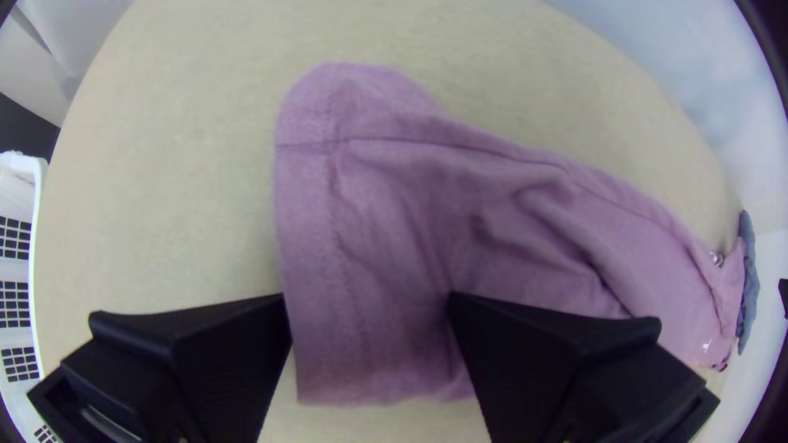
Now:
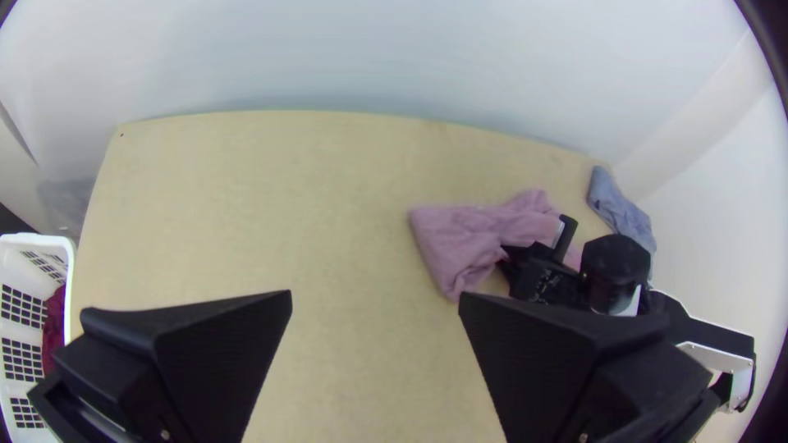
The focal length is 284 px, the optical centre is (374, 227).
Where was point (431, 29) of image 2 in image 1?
out of view
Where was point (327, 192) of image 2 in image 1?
[587, 139]
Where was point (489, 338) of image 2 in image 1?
on the gripper
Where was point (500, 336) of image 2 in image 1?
on the gripper
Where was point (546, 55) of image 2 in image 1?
out of view
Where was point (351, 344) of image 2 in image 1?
out of view
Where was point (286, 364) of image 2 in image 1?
out of view
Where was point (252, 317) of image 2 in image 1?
on the gripper
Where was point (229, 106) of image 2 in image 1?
out of view
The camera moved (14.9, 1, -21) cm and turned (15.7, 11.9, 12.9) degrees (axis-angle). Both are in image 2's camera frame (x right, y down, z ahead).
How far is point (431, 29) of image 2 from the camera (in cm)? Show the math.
Match in image 1: out of view, so can't triangulate
Depth by eye ≈ 33.7 cm
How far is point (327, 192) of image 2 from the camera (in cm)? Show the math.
Match in image 1: (587, 139)
Lens distortion: too large to triangulate
Depth by eye ≈ 37.3 cm
